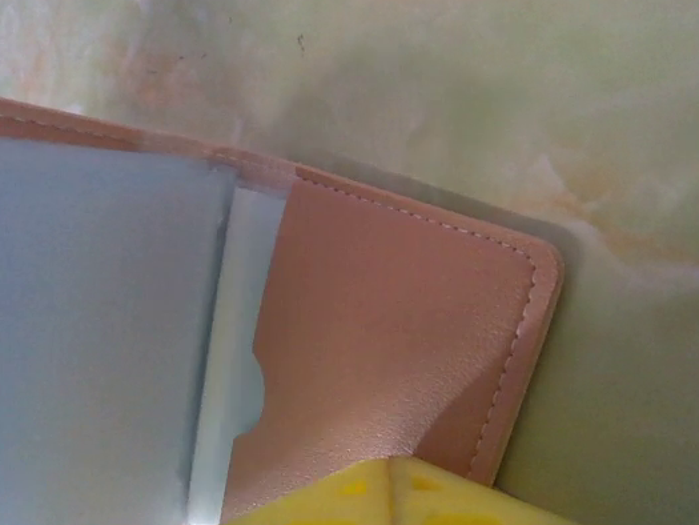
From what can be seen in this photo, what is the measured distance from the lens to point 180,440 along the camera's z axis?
0.125 metres

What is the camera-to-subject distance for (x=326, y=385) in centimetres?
10.2

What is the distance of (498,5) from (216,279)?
0.081 metres

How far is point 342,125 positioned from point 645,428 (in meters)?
0.077

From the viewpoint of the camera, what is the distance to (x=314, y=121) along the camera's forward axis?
0.371ft

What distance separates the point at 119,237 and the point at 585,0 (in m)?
0.090

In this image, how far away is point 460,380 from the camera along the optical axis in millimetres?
85

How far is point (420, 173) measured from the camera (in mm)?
94

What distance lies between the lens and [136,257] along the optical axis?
0.350ft

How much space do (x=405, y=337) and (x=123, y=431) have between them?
67 mm

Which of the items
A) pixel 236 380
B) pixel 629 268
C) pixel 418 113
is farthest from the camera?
pixel 236 380

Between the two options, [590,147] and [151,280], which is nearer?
[590,147]

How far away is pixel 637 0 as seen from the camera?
6.9 centimetres

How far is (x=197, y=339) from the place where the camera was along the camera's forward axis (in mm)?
122

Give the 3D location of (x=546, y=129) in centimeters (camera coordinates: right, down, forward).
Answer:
(3.0, -2.0, 7.8)

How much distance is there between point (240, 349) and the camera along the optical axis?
0.382ft

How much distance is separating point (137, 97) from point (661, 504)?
6.72 inches

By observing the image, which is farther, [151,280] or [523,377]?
[151,280]

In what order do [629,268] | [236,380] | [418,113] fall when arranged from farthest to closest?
[236,380]
[418,113]
[629,268]

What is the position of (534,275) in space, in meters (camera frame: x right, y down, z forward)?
(0.028, 0.002, 0.078)

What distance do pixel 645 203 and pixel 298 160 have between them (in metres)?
0.072

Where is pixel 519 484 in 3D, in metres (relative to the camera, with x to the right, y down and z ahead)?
(0.028, 0.036, 0.081)

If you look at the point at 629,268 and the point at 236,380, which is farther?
the point at 236,380
